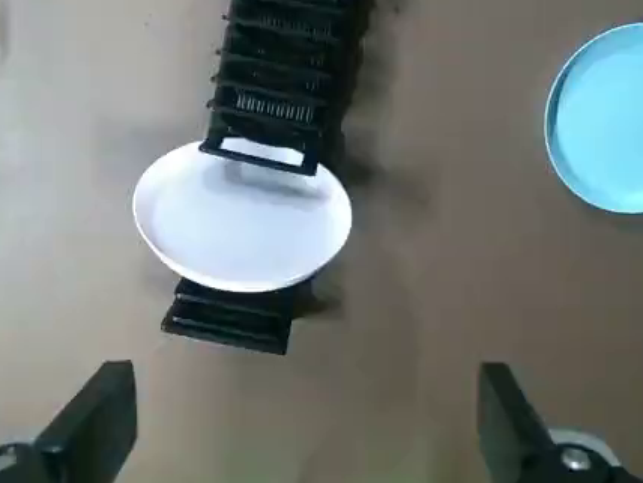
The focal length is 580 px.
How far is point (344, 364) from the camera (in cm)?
62.7
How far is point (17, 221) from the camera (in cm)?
59.8
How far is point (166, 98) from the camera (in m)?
0.58
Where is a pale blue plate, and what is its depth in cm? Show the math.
Position in the image: (639, 115)
Edge pixels: (640, 23), (640, 212)
Size in the image = 212 - 23 = 189 px
Real size ≈ 18.7 cm
Distance from the camera = focal length * real size / size in the image = 580 * 18.7 / 189 = 57.4 cm
